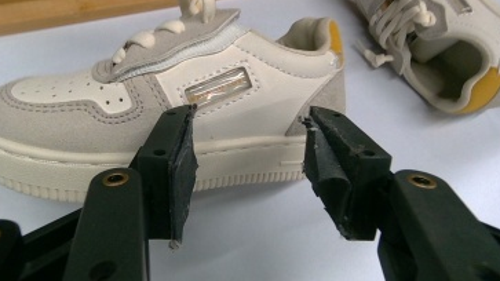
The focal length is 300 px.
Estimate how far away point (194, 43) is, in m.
0.125
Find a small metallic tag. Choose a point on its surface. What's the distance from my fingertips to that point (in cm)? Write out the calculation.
Where the fingertips would meet: at (251, 135), depth ~ 11.4 cm
Small metallic tag: at (218, 88), depth ~ 12.4 cm
Ahead = object depth - fingertip depth = 12.4 - 11.4 = 1.0 cm
Right of the fingertips ~ -1.3 cm
Down from the fingertips ~ -1.9 cm
Straight-line distance = sqrt(ahead**2 + right**2 + down**2) = sqrt(1.0**2 + (-1.3)**2 + (-1.9)**2) = 2.5 cm
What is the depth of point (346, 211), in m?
0.079
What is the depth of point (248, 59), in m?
0.128
